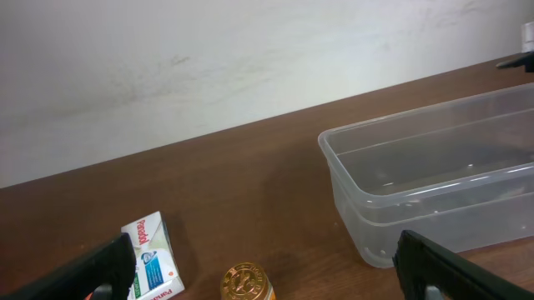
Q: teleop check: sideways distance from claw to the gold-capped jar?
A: left 17 mm
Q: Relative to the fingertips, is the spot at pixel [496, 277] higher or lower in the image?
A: lower
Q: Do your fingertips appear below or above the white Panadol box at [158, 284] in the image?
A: above
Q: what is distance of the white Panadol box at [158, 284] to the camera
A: about 265 mm
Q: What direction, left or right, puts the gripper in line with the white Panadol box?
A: left
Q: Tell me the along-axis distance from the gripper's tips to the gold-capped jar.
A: about 78 mm
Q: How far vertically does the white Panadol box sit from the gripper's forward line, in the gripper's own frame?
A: down 163 mm
